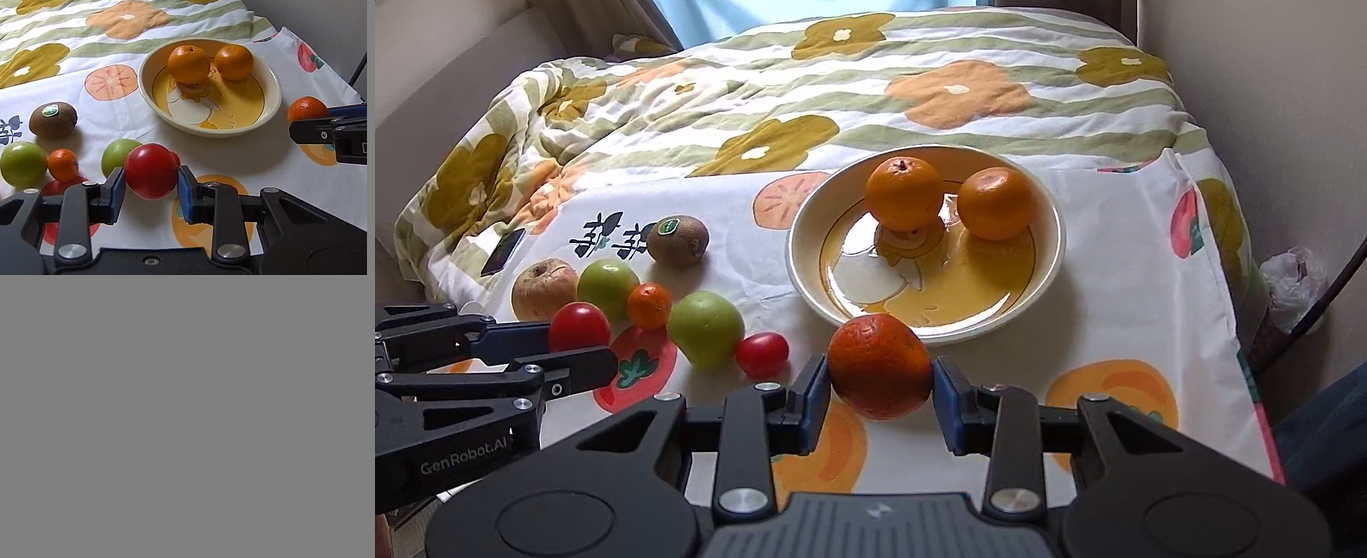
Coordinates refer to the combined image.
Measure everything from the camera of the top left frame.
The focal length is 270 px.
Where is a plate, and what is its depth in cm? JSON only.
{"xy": [273, 93], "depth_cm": 34.7}
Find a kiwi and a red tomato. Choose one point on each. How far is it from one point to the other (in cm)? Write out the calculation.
Kiwi: pixel (53, 119), depth ≈ 30.9 cm
Red tomato: pixel (151, 171), depth ≈ 13.8 cm
Offset in the image plane ≈ 12.1 cm
Depth offset = 30.9 − 13.8 = 17.1 cm
Straight-line distance = √(offset in the image plane² + depth offset²) = √(12.1² + 17.1²) = 20.9 cm
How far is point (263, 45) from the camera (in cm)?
47.5
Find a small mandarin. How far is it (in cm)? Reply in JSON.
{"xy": [63, 165], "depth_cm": 27.1}
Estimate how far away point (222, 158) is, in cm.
30.8
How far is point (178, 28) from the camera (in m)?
0.86
